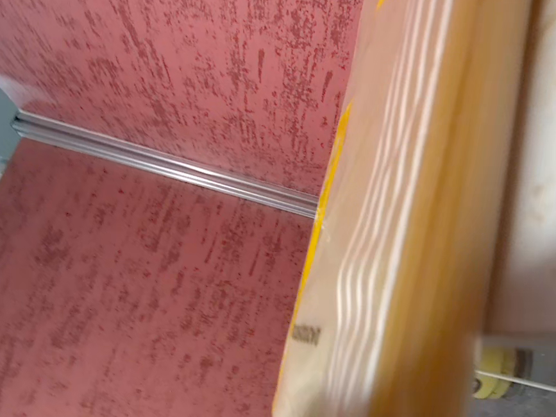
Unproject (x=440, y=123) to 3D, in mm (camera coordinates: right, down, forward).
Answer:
(27, -13, 69)

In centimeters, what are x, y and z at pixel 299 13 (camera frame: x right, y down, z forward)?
(2.8, -19.7, 48.6)

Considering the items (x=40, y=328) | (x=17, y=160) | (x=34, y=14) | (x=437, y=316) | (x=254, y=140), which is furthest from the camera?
(x=17, y=160)

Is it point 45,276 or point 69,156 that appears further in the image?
point 69,156

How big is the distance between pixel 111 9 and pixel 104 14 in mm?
17

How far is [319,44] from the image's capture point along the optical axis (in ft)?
1.69

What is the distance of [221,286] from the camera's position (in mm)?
857

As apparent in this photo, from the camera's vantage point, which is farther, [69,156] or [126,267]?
[69,156]

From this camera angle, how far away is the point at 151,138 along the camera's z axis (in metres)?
0.88

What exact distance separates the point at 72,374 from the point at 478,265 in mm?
862

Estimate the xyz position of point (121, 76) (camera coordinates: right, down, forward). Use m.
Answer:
(-0.222, -0.180, 0.702)

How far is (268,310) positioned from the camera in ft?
2.77

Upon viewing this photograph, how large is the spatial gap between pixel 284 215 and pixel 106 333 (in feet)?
1.25

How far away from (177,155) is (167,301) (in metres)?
0.27

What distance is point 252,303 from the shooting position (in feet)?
2.78

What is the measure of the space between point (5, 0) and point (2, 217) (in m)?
0.40

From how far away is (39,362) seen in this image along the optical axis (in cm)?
80.5

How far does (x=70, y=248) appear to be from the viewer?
2.869ft

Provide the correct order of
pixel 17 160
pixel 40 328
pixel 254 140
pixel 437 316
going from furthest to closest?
pixel 17 160 > pixel 40 328 > pixel 254 140 > pixel 437 316

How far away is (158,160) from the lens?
91.5 centimetres

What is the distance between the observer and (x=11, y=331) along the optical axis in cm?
82.2

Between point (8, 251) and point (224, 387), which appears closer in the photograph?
point (224, 387)

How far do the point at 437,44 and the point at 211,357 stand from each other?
0.80 m
